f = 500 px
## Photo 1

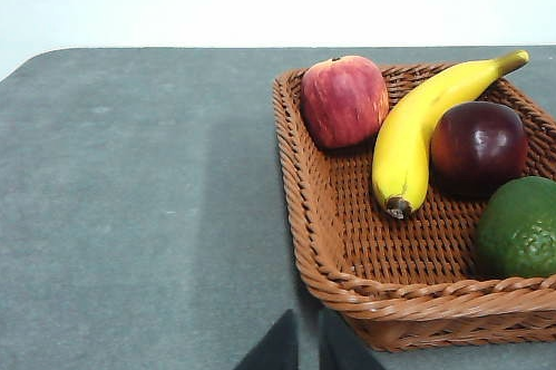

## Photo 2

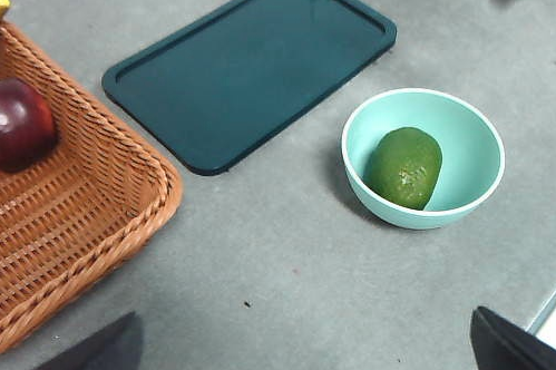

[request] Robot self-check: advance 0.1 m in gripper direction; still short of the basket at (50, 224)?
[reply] Yep.
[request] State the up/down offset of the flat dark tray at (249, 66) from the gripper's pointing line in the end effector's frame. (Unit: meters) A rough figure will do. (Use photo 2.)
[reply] up: 0.02
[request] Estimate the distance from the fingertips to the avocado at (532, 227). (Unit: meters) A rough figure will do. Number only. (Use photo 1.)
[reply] 0.18
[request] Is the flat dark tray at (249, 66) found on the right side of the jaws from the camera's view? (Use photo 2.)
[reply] Nope.
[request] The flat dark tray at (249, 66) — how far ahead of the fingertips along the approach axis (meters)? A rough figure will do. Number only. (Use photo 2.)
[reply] 0.40
